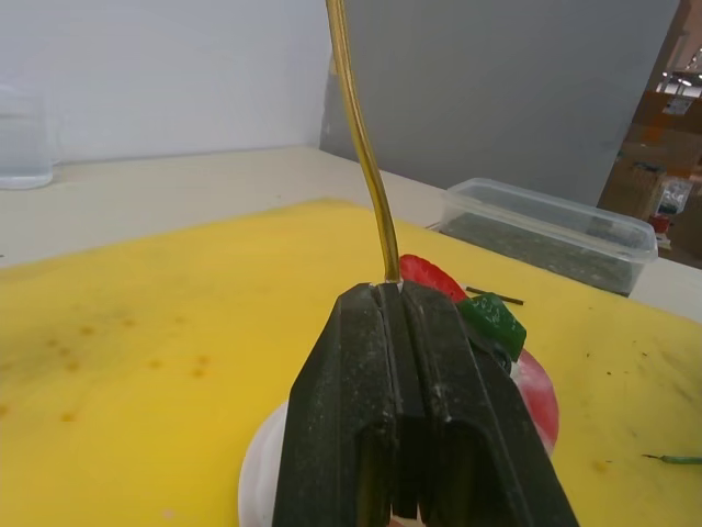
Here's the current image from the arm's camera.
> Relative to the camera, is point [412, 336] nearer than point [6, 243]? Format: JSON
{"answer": true}
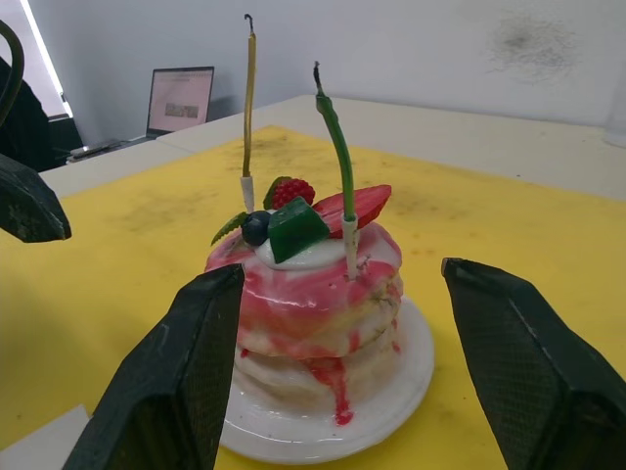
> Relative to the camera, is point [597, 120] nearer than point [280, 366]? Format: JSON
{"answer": false}
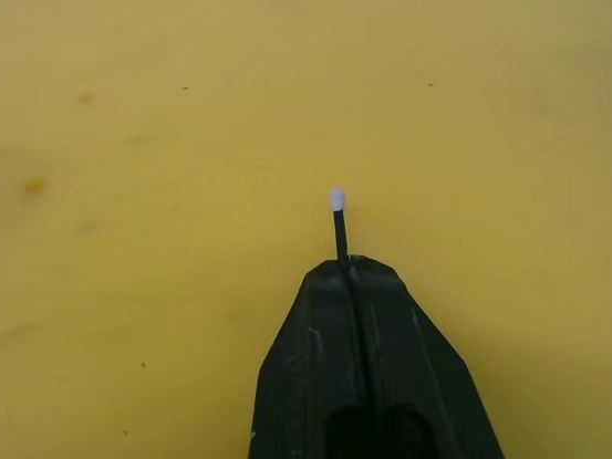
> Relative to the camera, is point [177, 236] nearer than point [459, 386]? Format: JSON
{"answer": false}
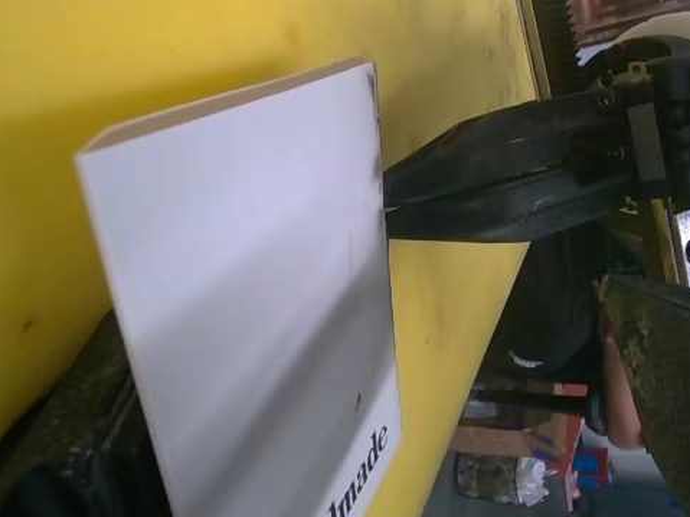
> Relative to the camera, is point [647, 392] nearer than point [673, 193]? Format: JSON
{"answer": true}
